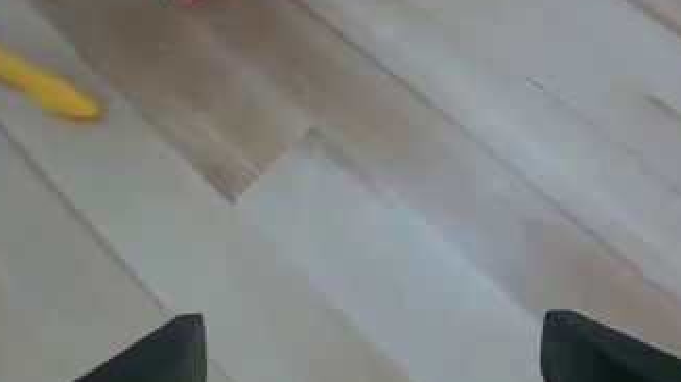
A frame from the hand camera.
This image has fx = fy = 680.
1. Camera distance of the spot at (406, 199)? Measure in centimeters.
25 cm or so.
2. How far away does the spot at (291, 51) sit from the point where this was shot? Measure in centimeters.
Maybe 27 cm.
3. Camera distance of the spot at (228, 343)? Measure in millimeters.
I'd estimate 239 mm.
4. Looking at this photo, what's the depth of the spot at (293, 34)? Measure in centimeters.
I'd say 28 cm.
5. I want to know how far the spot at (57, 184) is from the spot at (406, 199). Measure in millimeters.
Around 140 mm.
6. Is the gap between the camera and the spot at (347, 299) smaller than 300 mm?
yep
